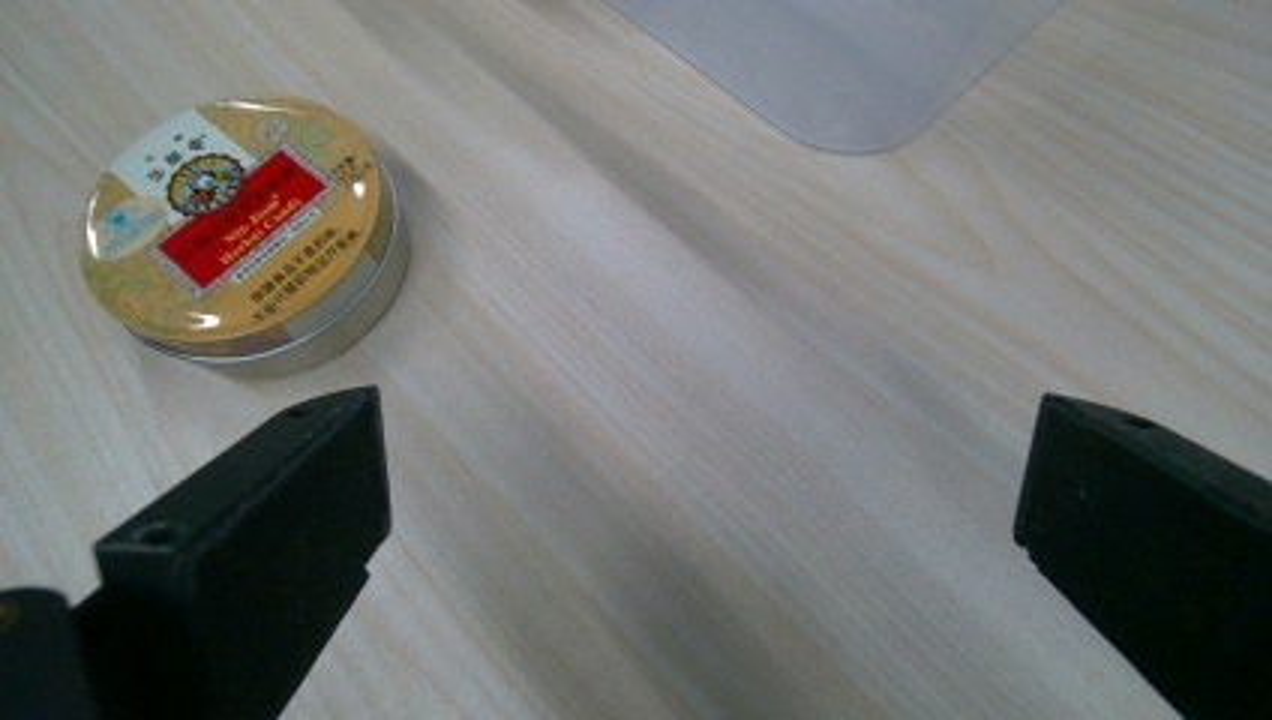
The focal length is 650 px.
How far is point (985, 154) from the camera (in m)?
0.185
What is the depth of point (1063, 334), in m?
0.163
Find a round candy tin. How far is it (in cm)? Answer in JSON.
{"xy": [244, 262], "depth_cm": 14.6}
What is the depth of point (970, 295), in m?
0.168
